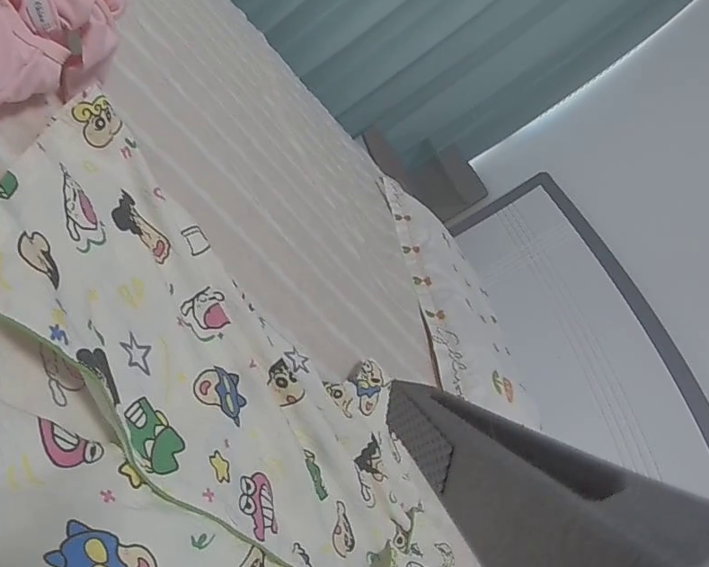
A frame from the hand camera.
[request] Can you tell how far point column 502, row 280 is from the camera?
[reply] About 1442 millimetres
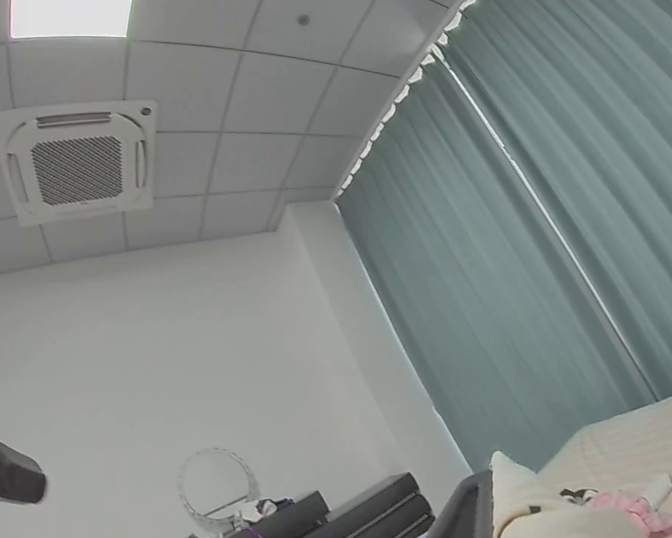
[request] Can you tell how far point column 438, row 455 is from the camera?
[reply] About 2705 millimetres
